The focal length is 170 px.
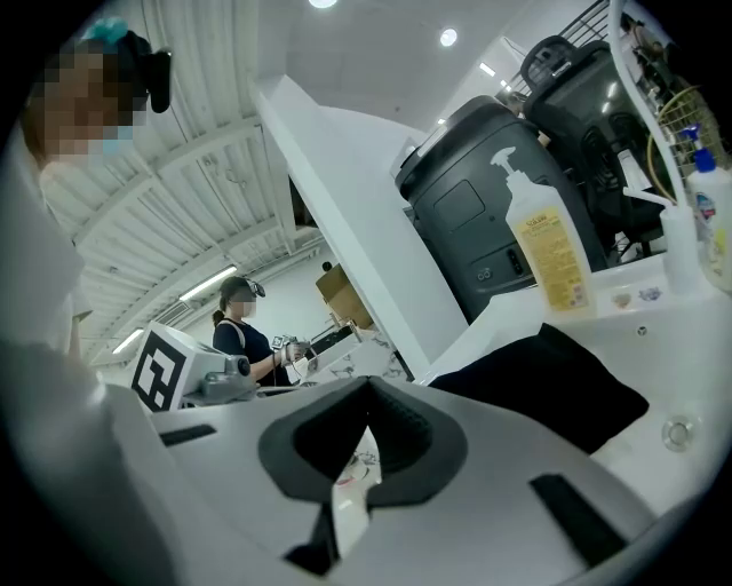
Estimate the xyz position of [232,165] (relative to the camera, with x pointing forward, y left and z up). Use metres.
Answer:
(1.356, 1.507, 1.401)

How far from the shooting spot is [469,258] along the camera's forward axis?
571 millimetres

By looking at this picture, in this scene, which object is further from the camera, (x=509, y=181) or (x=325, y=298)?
(x=325, y=298)

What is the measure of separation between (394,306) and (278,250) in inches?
140.08

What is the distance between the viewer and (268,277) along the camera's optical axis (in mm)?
3431

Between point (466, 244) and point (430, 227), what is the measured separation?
16.4cm

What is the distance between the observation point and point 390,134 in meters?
2.032

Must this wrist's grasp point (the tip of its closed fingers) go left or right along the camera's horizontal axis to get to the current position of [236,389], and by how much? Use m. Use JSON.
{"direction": "left", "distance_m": 0.104}

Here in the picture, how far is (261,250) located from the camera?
3.080m

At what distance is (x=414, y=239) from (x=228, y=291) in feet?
3.164

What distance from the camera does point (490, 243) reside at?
48.9cm

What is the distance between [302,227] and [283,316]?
1874 mm

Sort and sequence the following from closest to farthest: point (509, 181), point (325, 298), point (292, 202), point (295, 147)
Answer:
point (509, 181) < point (295, 147) < point (325, 298) < point (292, 202)

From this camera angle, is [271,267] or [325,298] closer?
[325,298]

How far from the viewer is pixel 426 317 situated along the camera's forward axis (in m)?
0.578

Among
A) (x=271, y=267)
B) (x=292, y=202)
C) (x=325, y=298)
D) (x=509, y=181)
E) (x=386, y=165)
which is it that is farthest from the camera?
(x=271, y=267)

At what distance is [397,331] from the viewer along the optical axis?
644mm

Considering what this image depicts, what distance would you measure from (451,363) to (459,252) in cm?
43.6

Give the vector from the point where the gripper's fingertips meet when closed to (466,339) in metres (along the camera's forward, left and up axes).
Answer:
(0.254, -0.229, -0.055)

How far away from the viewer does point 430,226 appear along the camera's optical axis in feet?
2.132

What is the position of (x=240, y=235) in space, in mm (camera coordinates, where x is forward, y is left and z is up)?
(2415, 2132, 946)

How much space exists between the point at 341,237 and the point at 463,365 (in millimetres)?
575

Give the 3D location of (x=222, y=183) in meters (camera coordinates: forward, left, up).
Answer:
(1.468, 1.723, 1.275)

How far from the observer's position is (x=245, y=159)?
1.395 meters

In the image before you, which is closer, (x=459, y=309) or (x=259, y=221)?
(x=459, y=309)

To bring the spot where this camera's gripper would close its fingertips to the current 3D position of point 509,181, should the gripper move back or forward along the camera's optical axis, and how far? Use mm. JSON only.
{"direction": "forward", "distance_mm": 101}

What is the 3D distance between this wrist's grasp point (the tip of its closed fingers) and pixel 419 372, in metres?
0.662
